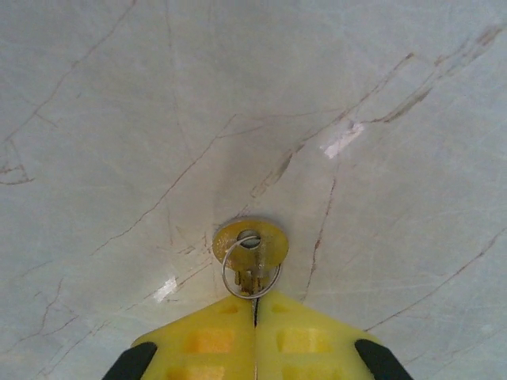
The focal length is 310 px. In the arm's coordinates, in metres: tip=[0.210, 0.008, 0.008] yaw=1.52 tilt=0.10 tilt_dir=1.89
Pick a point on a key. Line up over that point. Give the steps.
Key: at (249, 245)
Where the gripper would land: (254, 303)
Error right in the image: about -0.001 m
Error up in the image: about 0.022 m
Image right, in the arm's axes = (cos(yaw), sin(yaw)) = (cos(1.52), sin(1.52)) = (0.051, 0.999)
Image up, in the arm's axes = (-sin(yaw), cos(yaw)) = (-0.999, 0.051)
Move = error right * image right + error up * image up = -0.001 * (0.051, 0.999) + 0.022 * (-0.999, 0.051) = (-0.022, 0.000) m
New position = tip + move = (0.210, 0.008) + (-0.022, 0.000) = (0.188, 0.008) m
Distance to move = sqrt((-0.022)^2 + 0.000^2) = 0.022 m
Lined up to begin with (within 0.02 m)? 0.022 >= 0.02, so no
